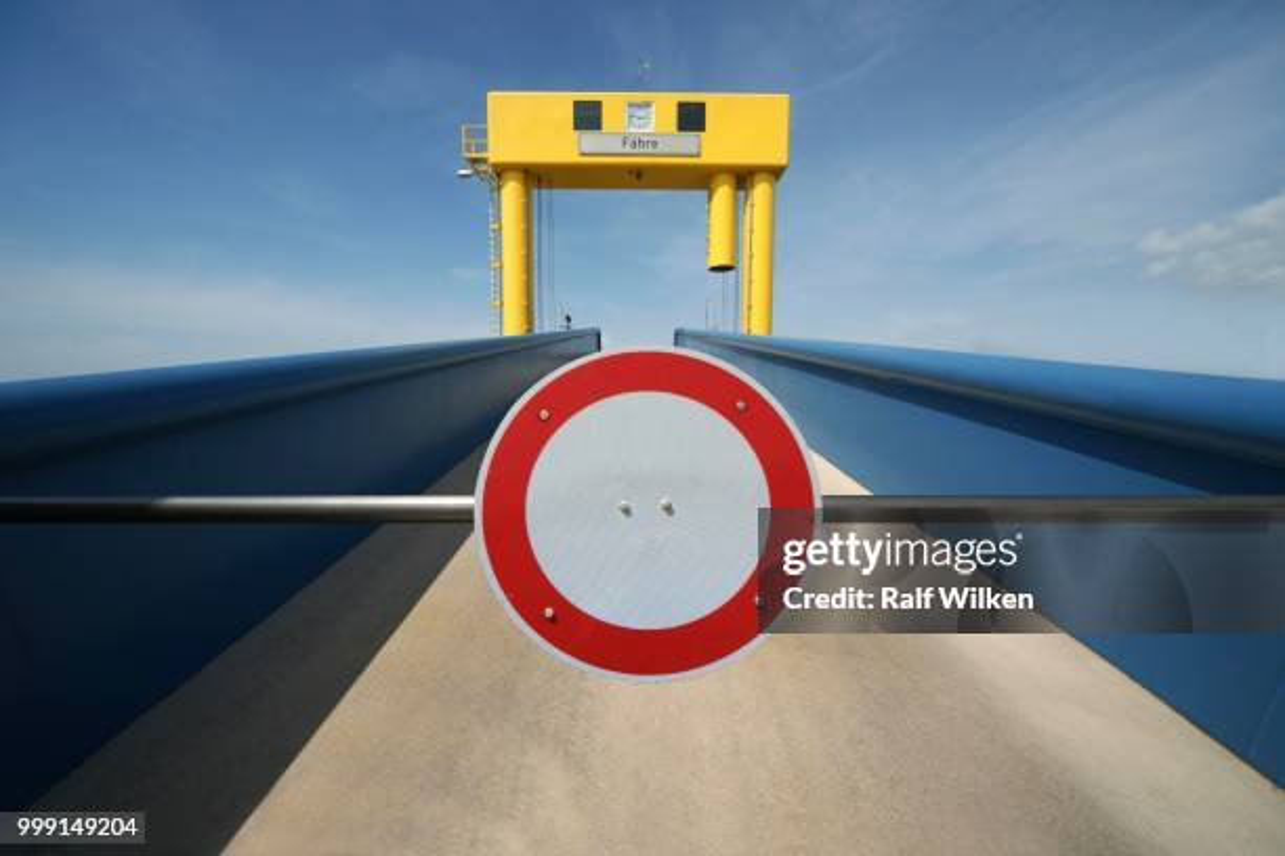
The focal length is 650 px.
Query: Looking at the picture, what's the actual width of the white circle on sign at (x=647, y=510) (cm)? Return JSON.
Result: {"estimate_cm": 43.1}
Query: How much is the width of the red ring on sign at (x=517, y=536) (cm)? Return JSON.
Result: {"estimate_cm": 59.3}
Query: Width across the red and white sign at (x=639, y=510), please. (Unit: cm) Return JSON.
Result: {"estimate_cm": 61.1}
